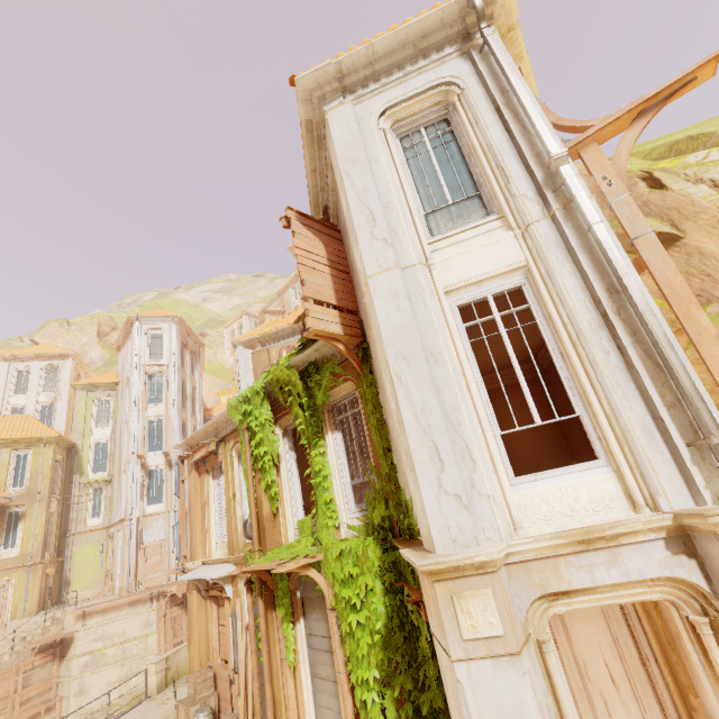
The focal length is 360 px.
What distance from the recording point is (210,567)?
1201 cm

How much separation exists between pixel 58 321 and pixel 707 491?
214 ft

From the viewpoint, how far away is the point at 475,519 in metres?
4.21

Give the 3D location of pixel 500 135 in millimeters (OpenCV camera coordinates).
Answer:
(2244, -3568, 5723)

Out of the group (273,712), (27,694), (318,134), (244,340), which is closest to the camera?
(318,134)

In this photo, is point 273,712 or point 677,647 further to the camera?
point 273,712

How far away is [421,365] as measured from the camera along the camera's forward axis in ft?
16.0

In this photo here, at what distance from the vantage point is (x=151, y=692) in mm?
14586

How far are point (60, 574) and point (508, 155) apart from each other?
36.6 meters

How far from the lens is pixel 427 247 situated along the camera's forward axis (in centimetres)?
566

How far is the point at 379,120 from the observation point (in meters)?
6.71

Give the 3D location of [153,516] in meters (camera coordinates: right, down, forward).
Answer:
(-14.70, 11.18, 25.64)

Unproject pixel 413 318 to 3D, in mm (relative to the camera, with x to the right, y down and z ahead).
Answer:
(777, -585, 5125)

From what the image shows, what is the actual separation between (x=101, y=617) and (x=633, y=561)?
28.0 m

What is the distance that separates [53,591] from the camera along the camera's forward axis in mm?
25266

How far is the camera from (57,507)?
2714 centimetres

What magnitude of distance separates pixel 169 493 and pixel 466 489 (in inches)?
1112

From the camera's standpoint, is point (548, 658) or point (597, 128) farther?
point (597, 128)

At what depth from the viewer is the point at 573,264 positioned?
15.6ft

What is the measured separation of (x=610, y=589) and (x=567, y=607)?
1.62 feet

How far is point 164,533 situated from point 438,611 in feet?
91.2

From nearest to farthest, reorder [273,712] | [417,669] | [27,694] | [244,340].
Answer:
[417,669]
[273,712]
[244,340]
[27,694]

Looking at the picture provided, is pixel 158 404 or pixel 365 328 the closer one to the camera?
pixel 365 328
